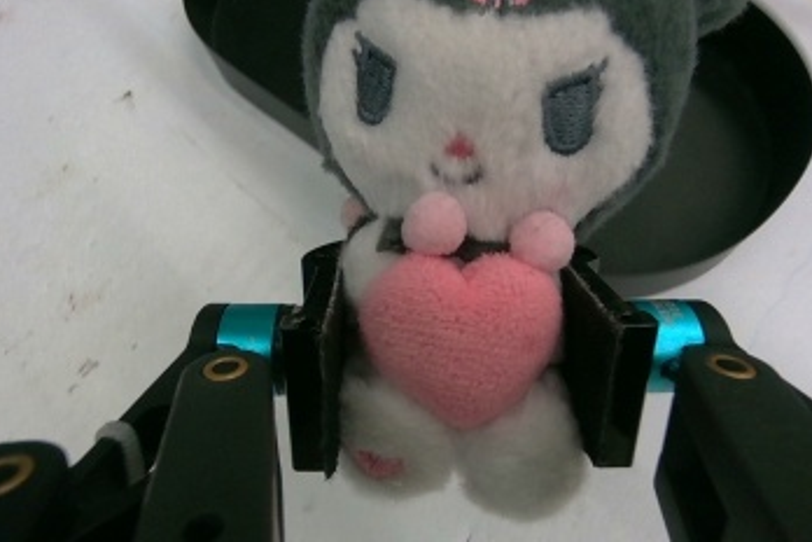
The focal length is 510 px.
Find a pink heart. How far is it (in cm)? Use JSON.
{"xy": [458, 325], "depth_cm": 7.4}
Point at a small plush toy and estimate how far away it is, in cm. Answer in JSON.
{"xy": [495, 89], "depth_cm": 6.9}
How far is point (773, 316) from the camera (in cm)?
18.4
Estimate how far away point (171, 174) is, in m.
0.244
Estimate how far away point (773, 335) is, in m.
0.182
